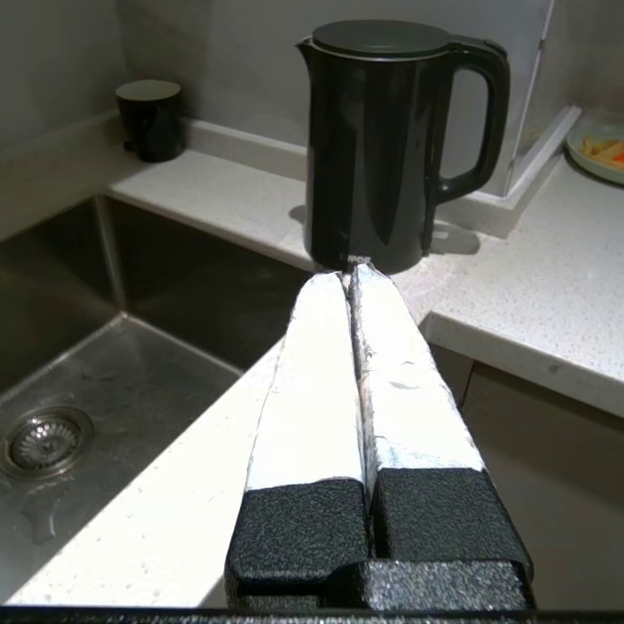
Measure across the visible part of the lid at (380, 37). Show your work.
True size ~ 12.1 cm
Endpoints: (313, 35), (449, 41)
Apparent size = sqrt((449 - 313)**2 + (41 - 35)**2) = 136 px
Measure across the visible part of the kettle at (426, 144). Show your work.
True size ~ 18.8 cm
Endpoints: (308, 149), (501, 141)
Apparent size = sqrt((501 - 308)**2 + (149 - 141)**2) = 193 px
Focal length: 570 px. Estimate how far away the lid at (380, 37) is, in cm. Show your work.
Distance from the camera = focal length * true size / apparent size = 570 * 12.1 / 136 = 50.7 cm
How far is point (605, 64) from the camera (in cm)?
86.7
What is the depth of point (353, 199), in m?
0.55
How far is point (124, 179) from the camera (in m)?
0.76
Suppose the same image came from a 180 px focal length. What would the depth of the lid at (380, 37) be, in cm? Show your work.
Distance from the camera = focal length * true size / apparent size = 180 * 12.1 / 136 = 16.0 cm
